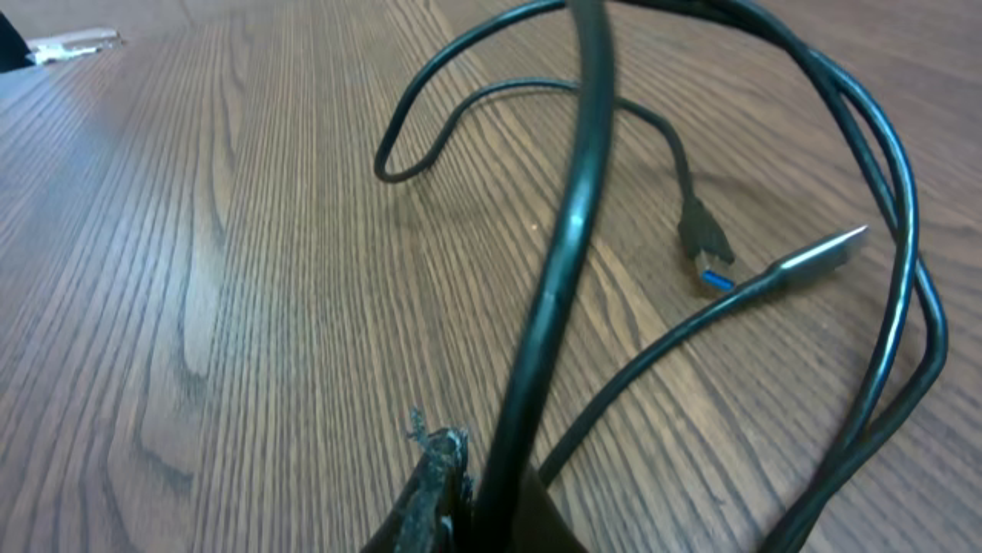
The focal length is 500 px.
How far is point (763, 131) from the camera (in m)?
0.240
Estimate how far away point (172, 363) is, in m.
0.193
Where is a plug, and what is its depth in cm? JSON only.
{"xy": [708, 248], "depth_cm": 18.5}
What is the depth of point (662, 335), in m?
0.169
